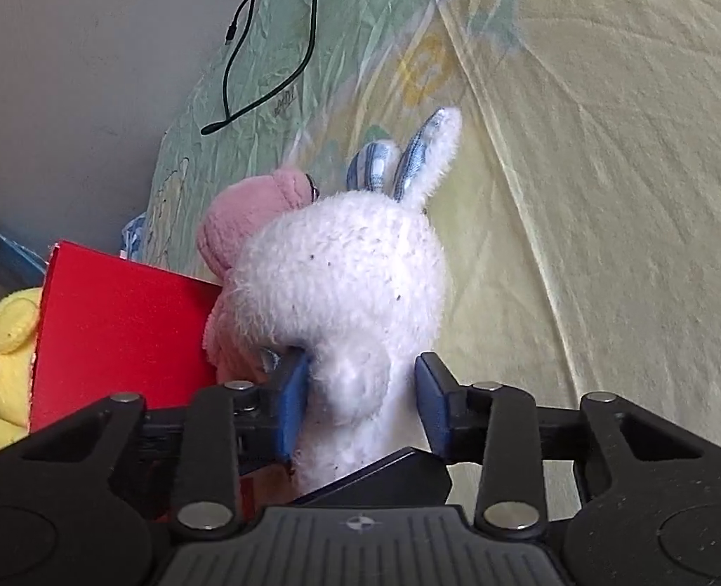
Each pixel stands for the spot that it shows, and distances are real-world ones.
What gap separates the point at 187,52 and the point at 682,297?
2.092 feet

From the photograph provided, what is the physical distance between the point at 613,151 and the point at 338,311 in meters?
0.10

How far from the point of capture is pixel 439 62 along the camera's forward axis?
225mm

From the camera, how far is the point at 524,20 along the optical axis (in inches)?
7.21

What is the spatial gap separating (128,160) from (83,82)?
6.89 inches

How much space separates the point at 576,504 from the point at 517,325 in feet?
0.20

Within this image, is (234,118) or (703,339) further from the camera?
(234,118)

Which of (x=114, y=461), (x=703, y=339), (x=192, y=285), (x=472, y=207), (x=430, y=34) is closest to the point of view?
(x=114, y=461)

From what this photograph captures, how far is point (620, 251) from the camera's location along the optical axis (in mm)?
137

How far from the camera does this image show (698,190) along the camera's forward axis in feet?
0.39

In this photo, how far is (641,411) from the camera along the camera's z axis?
0.08 metres

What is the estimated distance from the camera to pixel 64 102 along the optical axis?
0.64 metres

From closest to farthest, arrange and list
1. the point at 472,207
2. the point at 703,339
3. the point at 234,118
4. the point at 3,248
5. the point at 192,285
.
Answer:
the point at 703,339 → the point at 472,207 → the point at 192,285 → the point at 234,118 → the point at 3,248

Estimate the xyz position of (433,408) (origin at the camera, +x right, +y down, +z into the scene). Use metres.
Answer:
(0.015, 0.025, 0.109)

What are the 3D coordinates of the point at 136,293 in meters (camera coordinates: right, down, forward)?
(-0.130, 0.002, 0.287)

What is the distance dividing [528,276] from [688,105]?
7.5 centimetres

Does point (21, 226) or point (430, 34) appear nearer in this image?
point (430, 34)

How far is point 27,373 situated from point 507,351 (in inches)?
9.03

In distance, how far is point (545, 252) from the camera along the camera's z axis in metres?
0.16

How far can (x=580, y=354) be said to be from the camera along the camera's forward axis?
0.14 metres

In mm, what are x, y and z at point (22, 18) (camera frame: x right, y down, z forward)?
(-436, -335, 496)

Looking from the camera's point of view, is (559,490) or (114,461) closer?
(114,461)

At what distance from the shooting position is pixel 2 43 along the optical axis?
20.53 inches
